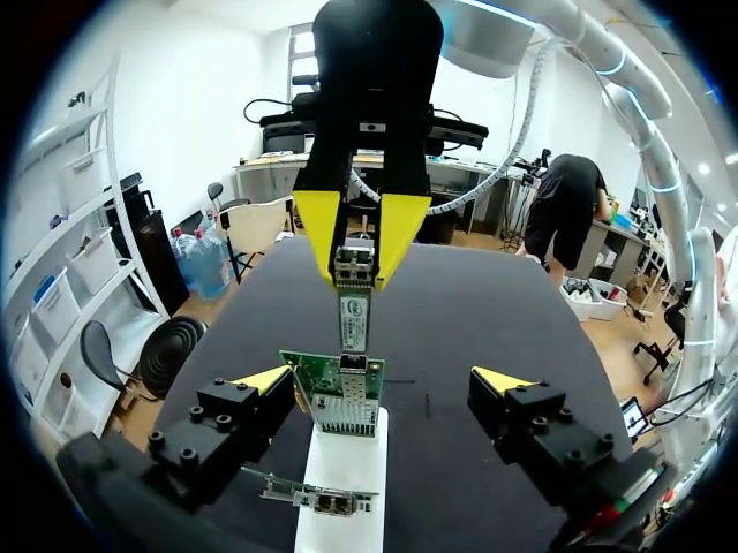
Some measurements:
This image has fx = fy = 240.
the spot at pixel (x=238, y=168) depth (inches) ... 82
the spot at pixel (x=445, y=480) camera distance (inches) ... 7
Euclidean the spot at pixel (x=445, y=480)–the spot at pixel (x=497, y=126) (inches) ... 121
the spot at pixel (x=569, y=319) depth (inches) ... 15
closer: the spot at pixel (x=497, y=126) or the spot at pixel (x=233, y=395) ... spot at pixel (x=233, y=395)
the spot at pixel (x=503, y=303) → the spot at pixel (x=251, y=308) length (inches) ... 18
